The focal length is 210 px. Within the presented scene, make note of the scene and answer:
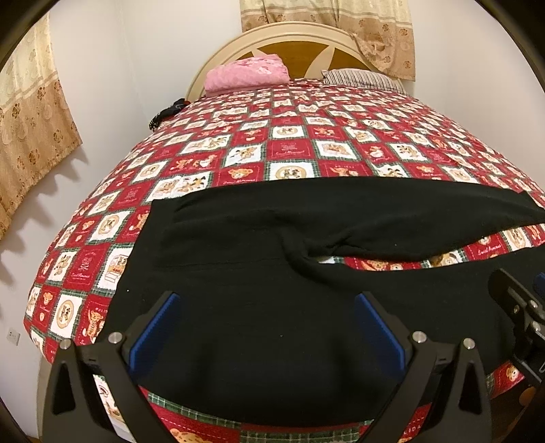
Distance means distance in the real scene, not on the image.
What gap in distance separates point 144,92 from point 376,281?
2.18m

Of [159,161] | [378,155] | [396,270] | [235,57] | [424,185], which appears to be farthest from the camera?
[235,57]

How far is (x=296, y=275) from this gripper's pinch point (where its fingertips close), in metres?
0.09

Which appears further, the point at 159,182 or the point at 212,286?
the point at 159,182

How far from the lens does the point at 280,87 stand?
3.459 ft

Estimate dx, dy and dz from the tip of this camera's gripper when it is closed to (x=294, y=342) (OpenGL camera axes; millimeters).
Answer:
(25, -65, -36)

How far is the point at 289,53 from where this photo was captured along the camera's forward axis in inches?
46.35

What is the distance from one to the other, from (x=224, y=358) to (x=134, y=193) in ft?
1.25

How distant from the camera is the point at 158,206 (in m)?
0.32

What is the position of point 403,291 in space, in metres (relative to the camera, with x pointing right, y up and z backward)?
(0.145, -0.064, -0.179)

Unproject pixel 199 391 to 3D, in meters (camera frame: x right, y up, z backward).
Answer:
(-0.060, -0.143, -0.139)

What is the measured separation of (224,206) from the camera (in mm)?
292

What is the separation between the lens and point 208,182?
358 millimetres

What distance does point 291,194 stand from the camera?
0.30 metres

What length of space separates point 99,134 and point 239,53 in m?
1.24

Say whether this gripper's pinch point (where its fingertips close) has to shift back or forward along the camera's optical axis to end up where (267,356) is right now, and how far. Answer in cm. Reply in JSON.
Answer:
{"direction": "forward", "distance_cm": 3.0}

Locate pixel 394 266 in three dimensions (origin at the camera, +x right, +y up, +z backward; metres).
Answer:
(0.149, -0.041, -0.207)

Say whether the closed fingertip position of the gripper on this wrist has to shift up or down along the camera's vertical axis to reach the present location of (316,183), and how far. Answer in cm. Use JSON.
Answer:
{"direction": "up", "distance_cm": 11.0}

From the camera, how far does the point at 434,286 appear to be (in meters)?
0.17

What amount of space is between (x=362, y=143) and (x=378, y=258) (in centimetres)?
32.2

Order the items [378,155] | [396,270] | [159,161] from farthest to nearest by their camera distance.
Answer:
[159,161], [378,155], [396,270]

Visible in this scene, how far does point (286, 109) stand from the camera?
0.65m

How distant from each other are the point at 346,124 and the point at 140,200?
56.3cm

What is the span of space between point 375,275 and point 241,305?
5.64 inches

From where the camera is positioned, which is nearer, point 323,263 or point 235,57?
point 323,263

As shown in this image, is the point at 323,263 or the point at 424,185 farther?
the point at 424,185

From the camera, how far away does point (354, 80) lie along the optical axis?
3.573 feet
